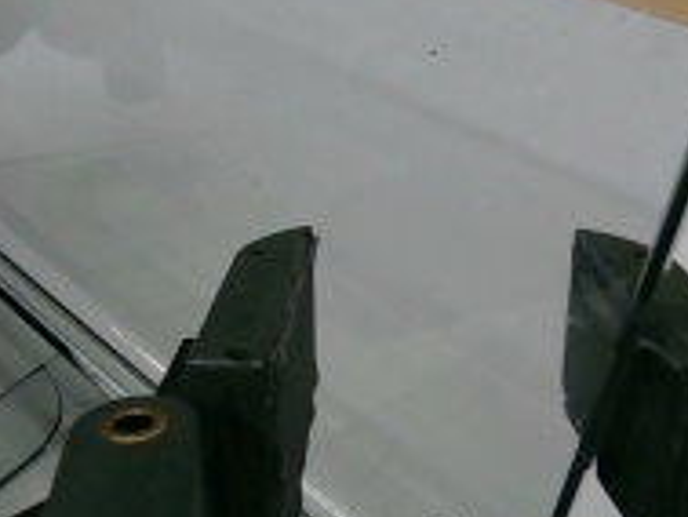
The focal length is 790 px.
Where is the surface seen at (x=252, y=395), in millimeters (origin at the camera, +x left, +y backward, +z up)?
(8, -72, -12)

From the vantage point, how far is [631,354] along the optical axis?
3.01 inches

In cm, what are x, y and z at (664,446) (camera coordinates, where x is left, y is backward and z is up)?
(-3.0, -7.3, -1.7)

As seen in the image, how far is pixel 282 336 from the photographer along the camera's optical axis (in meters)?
0.078

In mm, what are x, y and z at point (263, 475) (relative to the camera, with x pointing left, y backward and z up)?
(7, -74, -20)

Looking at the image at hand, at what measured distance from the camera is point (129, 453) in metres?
0.065

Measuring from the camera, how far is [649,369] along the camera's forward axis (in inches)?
2.92

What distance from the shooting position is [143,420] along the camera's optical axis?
0.228ft

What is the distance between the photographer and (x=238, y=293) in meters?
0.085

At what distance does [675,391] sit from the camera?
71mm

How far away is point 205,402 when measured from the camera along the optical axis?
2.86 inches

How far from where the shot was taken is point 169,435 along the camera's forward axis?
2.61 inches
